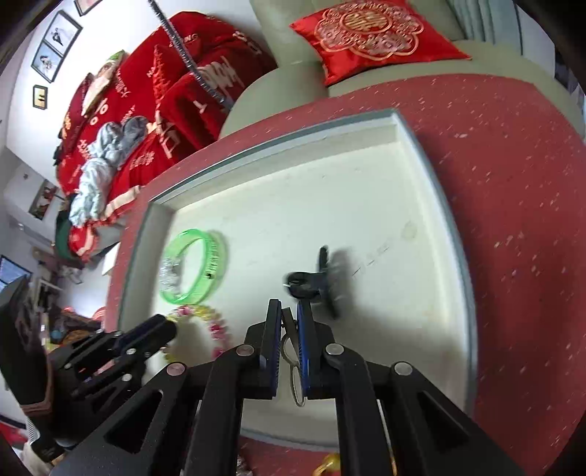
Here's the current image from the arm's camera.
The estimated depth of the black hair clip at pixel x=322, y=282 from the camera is 13 centimetres.
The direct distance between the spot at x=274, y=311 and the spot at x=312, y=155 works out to 14 centimetres.
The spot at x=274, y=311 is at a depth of 10 centimetres.
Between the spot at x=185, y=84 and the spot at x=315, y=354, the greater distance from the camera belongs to the spot at x=185, y=84.
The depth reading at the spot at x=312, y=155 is 18 centimetres.
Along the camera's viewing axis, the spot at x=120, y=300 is 20 centimetres out.
